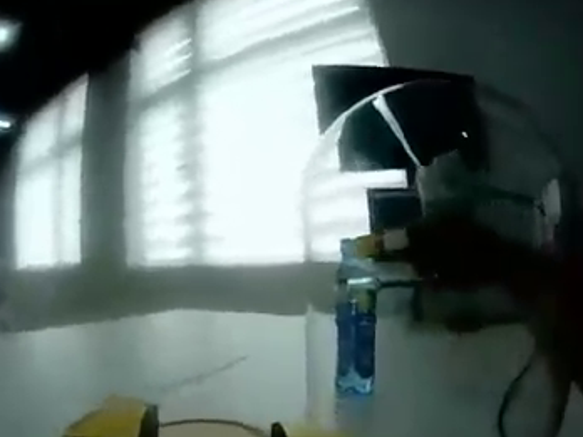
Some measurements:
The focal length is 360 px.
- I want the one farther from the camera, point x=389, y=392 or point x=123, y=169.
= point x=123, y=169
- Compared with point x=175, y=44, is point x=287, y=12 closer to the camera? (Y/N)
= Y
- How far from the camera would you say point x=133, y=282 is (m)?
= 2.17
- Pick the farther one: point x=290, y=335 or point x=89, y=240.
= point x=89, y=240
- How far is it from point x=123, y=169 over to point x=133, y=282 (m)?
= 0.84
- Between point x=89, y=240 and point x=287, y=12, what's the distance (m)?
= 2.20
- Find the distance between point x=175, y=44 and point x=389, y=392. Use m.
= 2.59
